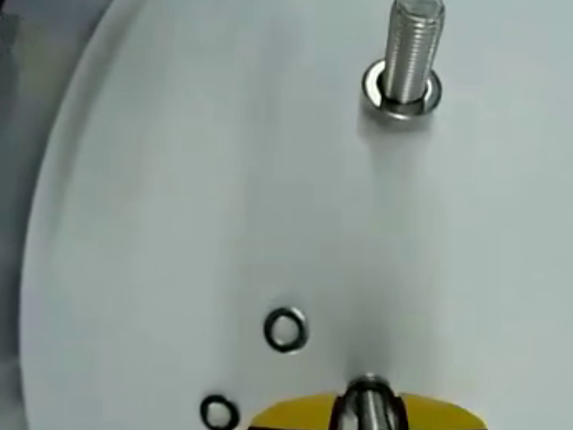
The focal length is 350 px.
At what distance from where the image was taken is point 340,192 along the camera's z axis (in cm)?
15.2

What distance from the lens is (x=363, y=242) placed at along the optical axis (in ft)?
0.47

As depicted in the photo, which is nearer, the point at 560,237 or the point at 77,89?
the point at 560,237

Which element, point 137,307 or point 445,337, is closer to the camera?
point 445,337

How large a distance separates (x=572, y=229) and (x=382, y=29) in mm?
147

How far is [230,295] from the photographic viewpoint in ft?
0.49

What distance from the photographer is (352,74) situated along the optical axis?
0.17 metres

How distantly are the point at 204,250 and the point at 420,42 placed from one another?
4.84 inches

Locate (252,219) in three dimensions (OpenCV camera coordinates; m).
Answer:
(-0.015, 0.002, 0.157)

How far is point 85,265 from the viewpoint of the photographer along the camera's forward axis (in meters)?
0.17

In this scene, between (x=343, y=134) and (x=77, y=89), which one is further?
(x=77, y=89)

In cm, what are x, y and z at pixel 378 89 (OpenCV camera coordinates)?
(3.9, -5.7, 14.7)

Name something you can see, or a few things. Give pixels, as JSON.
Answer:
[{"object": "small bolt", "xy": [373, 419]}]

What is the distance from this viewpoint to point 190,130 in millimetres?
178

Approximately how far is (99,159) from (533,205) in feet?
0.77

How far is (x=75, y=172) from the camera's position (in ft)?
0.62

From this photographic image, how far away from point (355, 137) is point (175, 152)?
0.298 ft

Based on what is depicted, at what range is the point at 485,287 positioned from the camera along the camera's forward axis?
0.13 metres
